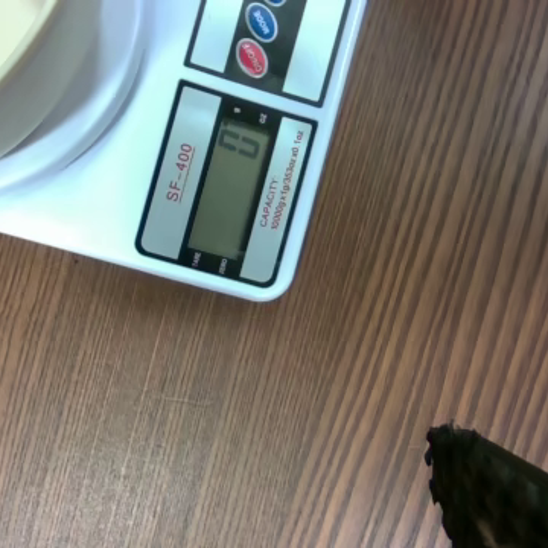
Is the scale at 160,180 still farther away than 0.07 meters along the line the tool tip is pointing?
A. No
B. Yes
B
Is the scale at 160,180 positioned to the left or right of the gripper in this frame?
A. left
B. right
A
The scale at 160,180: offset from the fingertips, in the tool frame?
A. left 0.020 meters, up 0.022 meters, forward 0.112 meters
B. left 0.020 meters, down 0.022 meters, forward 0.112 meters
A
